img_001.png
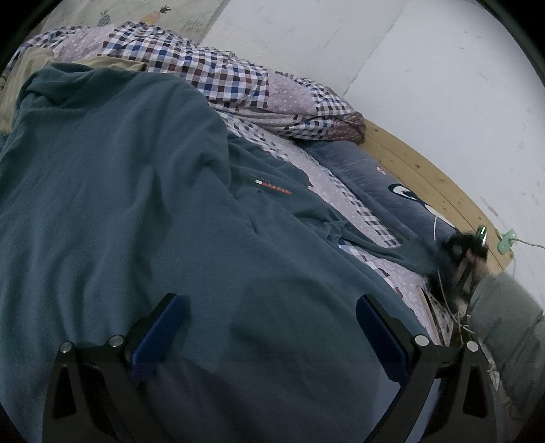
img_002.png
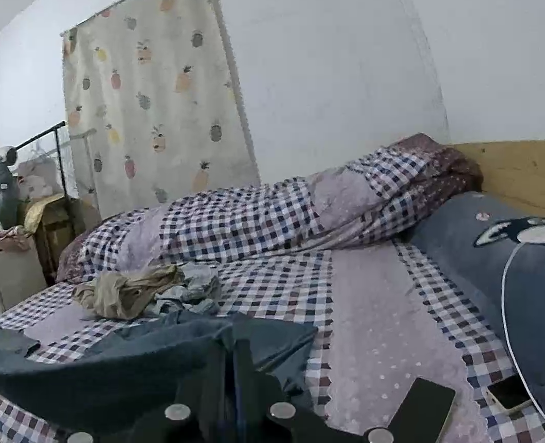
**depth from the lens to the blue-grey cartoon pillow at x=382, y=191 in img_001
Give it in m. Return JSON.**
{"value_m": 0.707}

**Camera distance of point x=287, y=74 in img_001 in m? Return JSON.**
{"value_m": 0.853}

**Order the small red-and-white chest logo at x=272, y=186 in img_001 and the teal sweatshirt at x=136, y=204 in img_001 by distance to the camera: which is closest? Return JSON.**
{"value": "teal sweatshirt"}

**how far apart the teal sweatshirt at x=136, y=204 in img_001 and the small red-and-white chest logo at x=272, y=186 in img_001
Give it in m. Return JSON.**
{"value_m": 0.200}

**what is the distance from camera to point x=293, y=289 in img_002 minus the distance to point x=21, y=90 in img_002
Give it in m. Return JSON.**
{"value_m": -0.915}

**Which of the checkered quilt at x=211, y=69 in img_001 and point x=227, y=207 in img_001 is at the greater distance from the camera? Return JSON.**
{"value": "checkered quilt at x=211, y=69 in img_001"}

